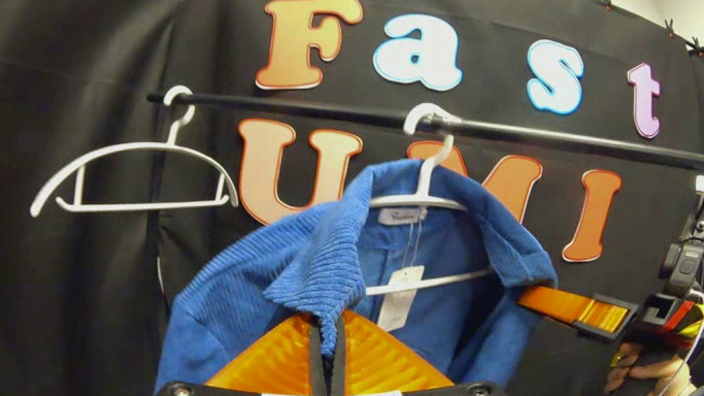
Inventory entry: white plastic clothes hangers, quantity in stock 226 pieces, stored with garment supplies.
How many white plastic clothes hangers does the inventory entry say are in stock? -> The entry lists 226 pieces in stock.
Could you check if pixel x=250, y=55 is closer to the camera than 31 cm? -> No
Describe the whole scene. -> A blue corduroy garment hangs on a white hanger from a black rail, with an empty white hanger to its left. Behind them is a black cloth backdrop with large colourful letters on it. Orange gripper fingers reach in at the bottom, and another gripper with a hand near it is at the right.
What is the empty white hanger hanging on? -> The black rail
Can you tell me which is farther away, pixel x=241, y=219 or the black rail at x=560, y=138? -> That would be pixel x=241, y=219.
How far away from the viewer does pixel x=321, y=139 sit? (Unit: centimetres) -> 77.4 cm.
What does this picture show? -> It shows orange gripper fingers at the collar of a blue corduroy garment hanging on a black rail in front of a dark backdrop with colourful letters.
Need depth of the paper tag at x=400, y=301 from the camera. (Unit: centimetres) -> Somewhere near 31.3 cm.
